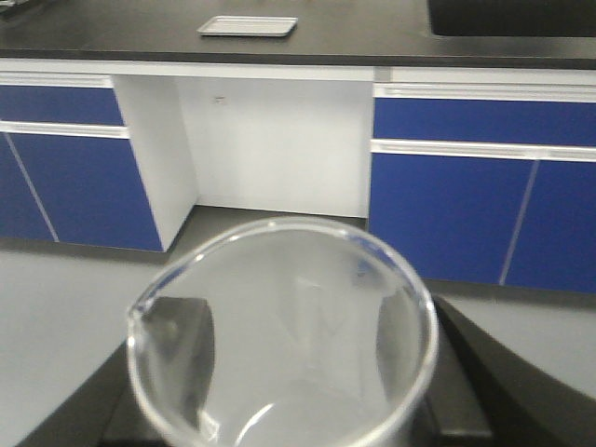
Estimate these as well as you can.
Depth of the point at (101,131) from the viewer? approx. 128.4 cm
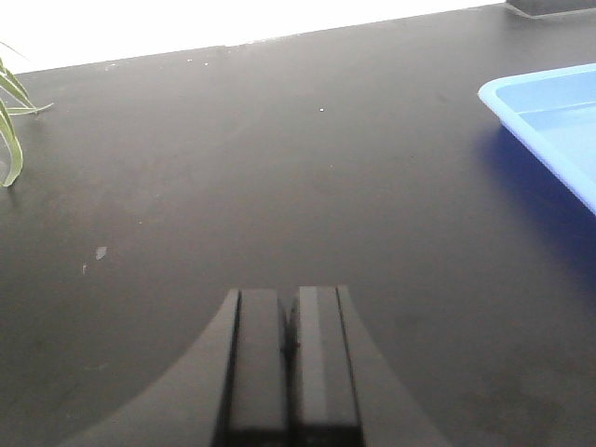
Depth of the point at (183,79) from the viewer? approx. 63.8 cm
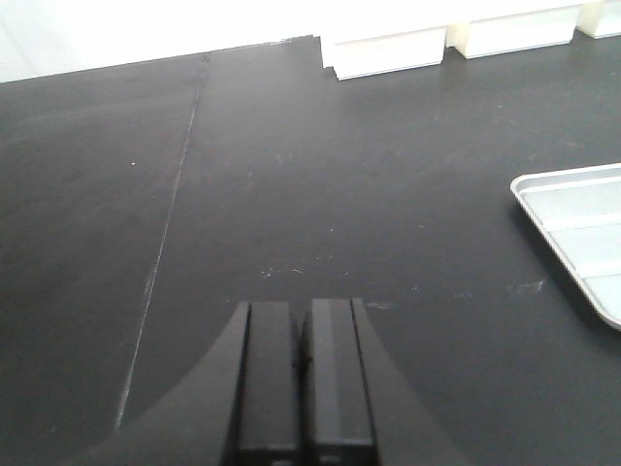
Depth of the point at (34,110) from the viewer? approx. 64.3 cm
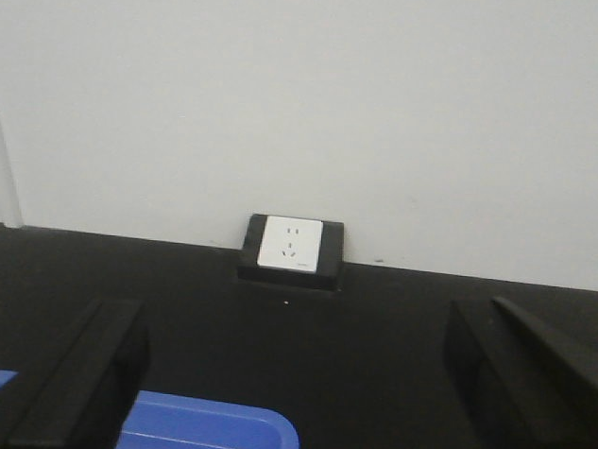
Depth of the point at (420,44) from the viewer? approx. 60.5 cm
